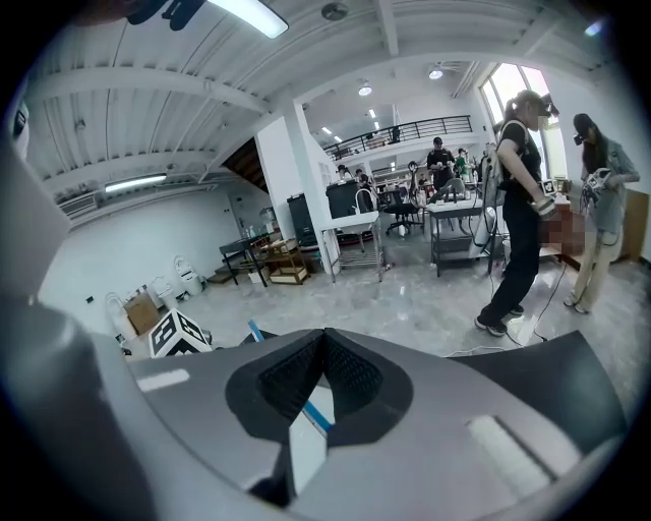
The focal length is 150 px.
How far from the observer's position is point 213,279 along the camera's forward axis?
3.528 m

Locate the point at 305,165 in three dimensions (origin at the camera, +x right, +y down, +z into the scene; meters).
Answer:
(-0.260, -1.195, 1.888)

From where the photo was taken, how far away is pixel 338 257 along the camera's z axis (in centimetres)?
233.3

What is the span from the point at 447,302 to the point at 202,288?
4719mm

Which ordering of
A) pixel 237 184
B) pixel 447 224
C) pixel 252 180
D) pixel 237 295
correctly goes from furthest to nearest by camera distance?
pixel 237 184 → pixel 252 180 → pixel 237 295 → pixel 447 224

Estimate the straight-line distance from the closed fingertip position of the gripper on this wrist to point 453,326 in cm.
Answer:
142.9

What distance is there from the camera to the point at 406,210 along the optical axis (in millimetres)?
2305

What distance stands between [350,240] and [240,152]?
9.855 ft

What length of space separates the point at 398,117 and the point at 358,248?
21.733 feet

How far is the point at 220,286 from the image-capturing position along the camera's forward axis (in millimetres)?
3124

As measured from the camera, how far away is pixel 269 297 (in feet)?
7.139

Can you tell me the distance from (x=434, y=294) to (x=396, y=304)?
1.386ft

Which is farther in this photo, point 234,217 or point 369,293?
point 234,217

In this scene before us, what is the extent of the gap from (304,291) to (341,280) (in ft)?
1.739

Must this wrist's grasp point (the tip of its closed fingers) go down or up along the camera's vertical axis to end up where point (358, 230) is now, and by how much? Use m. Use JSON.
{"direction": "up", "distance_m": 0.346}

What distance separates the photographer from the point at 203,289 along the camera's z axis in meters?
3.229

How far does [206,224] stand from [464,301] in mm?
5619

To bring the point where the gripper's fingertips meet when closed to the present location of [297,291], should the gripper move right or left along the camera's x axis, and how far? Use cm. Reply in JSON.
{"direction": "left", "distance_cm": 38.5}

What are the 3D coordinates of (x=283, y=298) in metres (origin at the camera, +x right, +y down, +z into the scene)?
(-0.579, 0.607, 2.049)

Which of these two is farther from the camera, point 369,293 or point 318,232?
point 318,232

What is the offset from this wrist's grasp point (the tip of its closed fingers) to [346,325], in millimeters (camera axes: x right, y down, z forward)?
(201, 592, 1229)

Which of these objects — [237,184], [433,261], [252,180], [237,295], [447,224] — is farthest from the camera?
[237,184]

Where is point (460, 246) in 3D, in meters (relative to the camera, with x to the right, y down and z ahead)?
(1.704, -0.101, 1.583)

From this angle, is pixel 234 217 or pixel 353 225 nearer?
pixel 353 225

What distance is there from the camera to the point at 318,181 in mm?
2023

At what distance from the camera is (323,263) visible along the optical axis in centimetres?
235.2

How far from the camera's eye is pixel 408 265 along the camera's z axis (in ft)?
6.573
